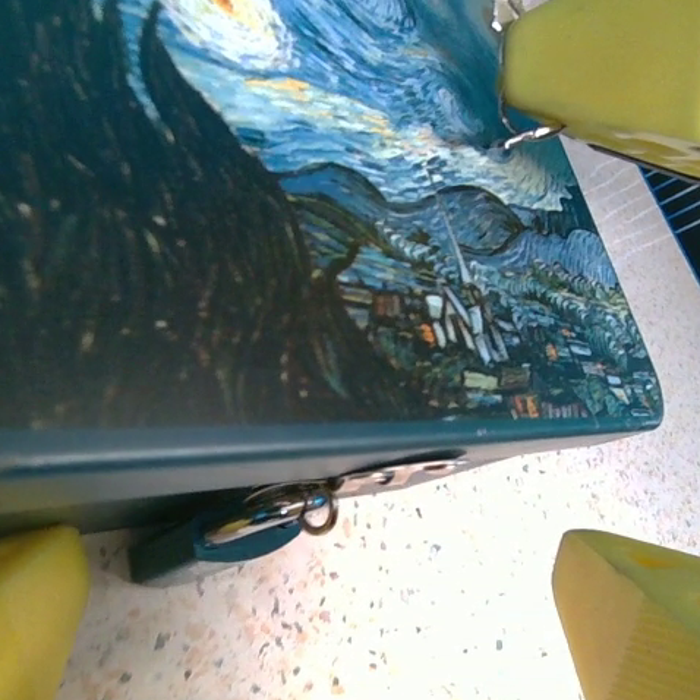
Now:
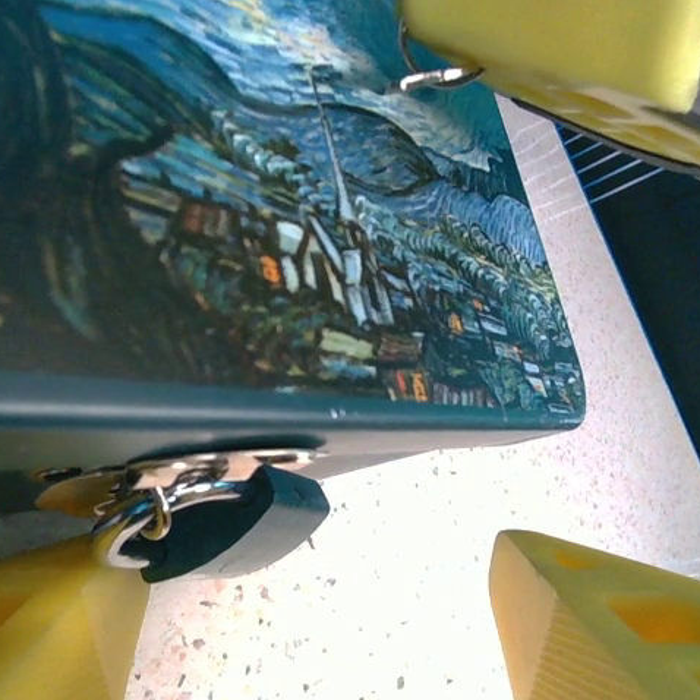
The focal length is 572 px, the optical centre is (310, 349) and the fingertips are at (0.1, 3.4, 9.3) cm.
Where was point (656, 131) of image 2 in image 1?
out of view
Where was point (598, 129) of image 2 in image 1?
[664, 165]
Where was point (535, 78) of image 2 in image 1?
[607, 129]
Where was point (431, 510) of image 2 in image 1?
[522, 502]
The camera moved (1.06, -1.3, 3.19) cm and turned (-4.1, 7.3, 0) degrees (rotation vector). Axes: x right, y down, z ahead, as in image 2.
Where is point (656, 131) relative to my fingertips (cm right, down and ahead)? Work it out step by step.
In image 1: out of view, so can't triangulate
Depth ≈ 7.9 cm
Right of the camera = (x − centre x) × depth ÷ focal length = (656 − 310) × 7.9 ÷ 572 = 4.8 cm
Down from the camera = (y − centre y) × depth ÷ focal length = (131 − 349) × 7.9 ÷ 572 = -3.0 cm
Offset = (right, down, depth) − fingertips = (4.8, -3.0, 7.9) − (0.1, 3.4, 9.3) = (4.7, -6.4, -1.4) cm
Would closing now pinch that exact spot? no
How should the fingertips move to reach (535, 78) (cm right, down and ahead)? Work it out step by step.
In image 1: (607, 129)
Lens distortion: small, but the shift is too small to rely on once the turn is undone
Depth ≈ 7.6 cm
Right of the camera = (x − centre x) × depth ÷ focal length = (535 − 310) × 7.6 ÷ 572 = 3.0 cm
Down from the camera = (y − centre y) × depth ÷ focal length = (78 − 349) × 7.6 ÷ 572 = -3.6 cm
Offset = (right, down, depth) − fingertips = (3.0, -3.6, 7.6) − (0.1, 3.4, 9.3) = (2.9, -7.0, -1.7) cm
Would closing now pinch that exact spot? no
